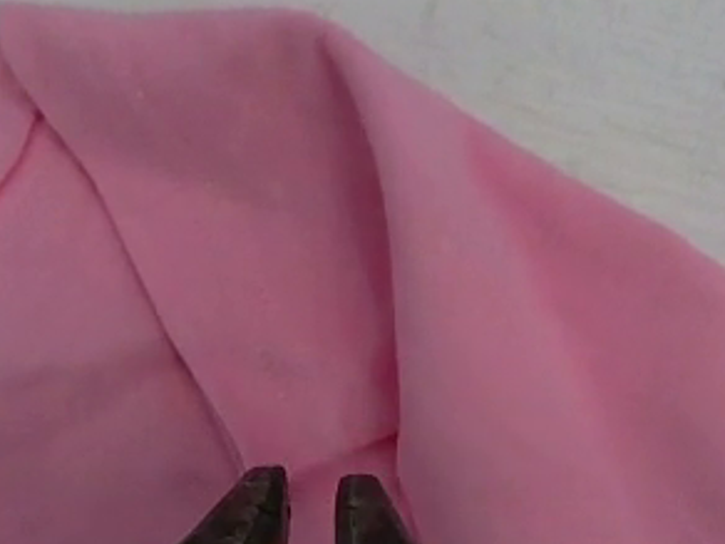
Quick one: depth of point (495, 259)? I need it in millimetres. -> 176
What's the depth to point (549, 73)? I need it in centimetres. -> 21.3
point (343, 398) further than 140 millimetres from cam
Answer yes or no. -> yes
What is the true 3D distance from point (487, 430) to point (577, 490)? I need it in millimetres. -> 19
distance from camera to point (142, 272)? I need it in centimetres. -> 19.6
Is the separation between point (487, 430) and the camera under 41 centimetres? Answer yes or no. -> yes
